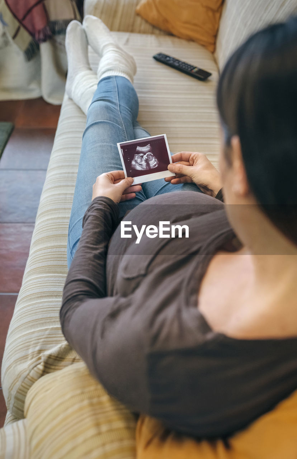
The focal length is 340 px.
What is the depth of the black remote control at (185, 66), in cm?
157.6
